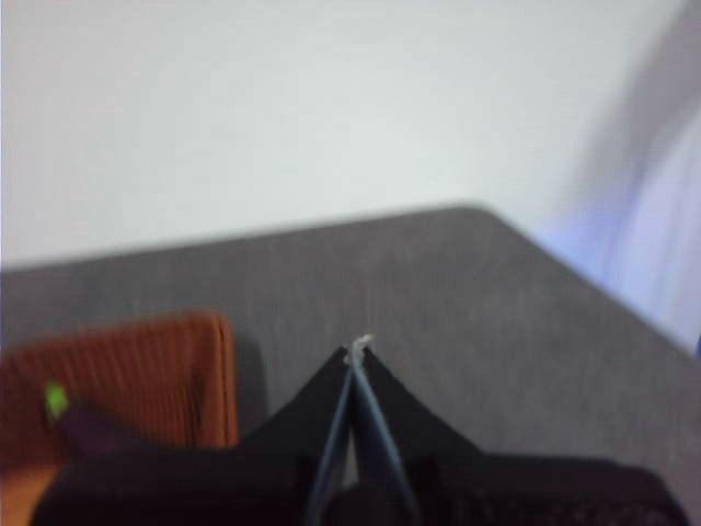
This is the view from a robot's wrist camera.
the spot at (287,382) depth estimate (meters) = 0.465
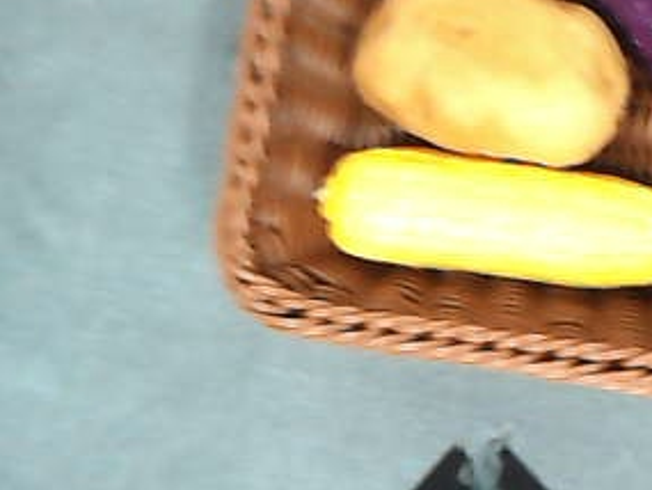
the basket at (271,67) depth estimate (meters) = 0.338
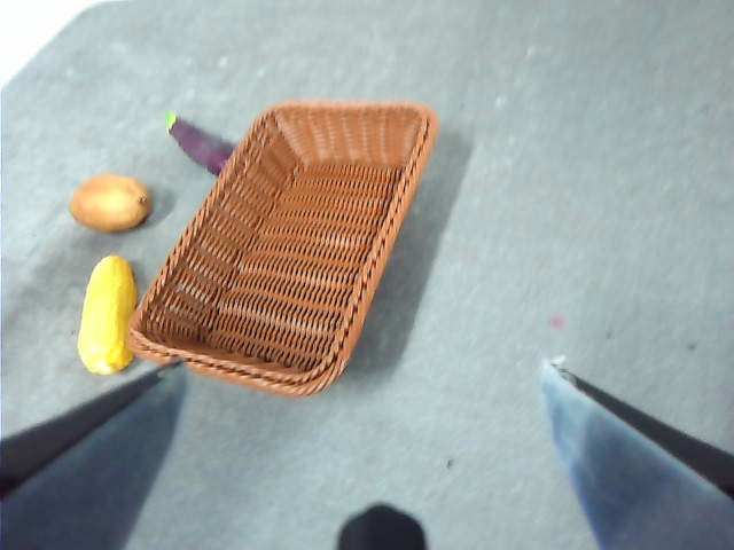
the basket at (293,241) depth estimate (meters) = 0.490
